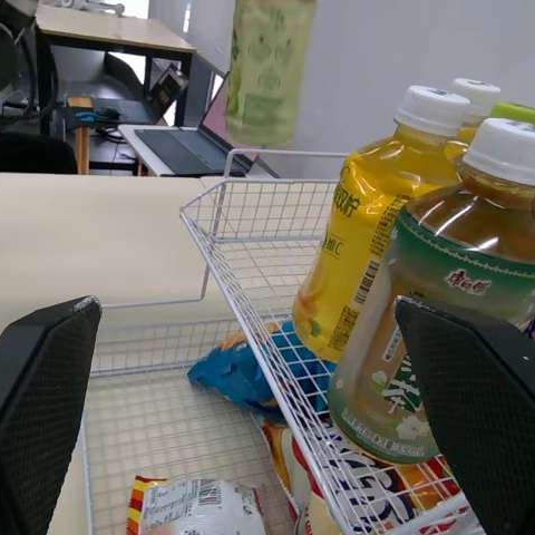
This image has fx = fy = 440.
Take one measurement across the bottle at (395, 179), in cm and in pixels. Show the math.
Real size ≈ 14.7 cm
Endpoints: (295, 330), (453, 95)
Size in the image = √((453 - 295)² + (330 - 95)²) = 283 px
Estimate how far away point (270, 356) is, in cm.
23.2
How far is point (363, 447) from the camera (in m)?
0.198
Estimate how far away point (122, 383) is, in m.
0.402
